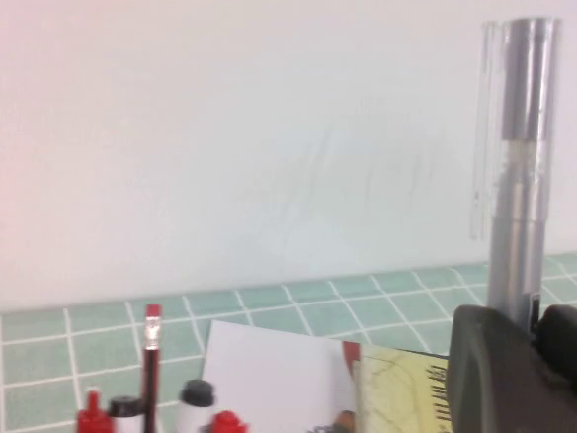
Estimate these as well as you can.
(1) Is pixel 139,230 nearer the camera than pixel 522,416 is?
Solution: nope
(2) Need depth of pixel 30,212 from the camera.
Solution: 47.3cm
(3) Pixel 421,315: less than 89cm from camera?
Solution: yep
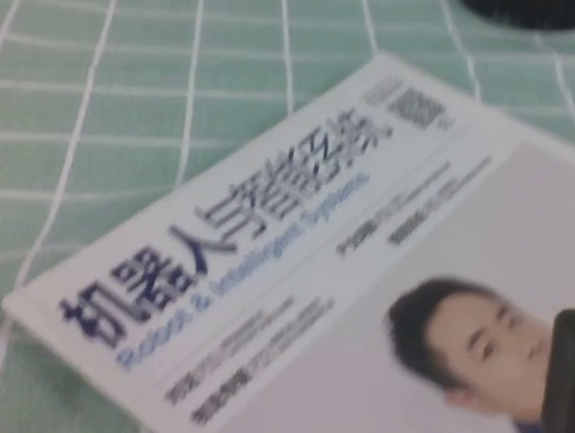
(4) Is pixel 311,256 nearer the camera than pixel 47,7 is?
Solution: yep
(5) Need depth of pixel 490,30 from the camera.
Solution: 47.2cm
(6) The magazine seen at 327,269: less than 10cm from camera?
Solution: nope
